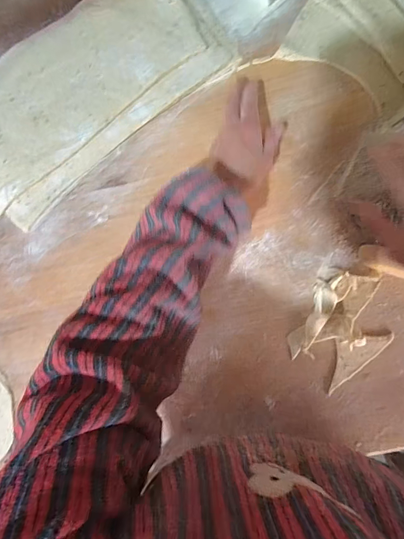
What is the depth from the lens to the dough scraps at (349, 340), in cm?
36.8
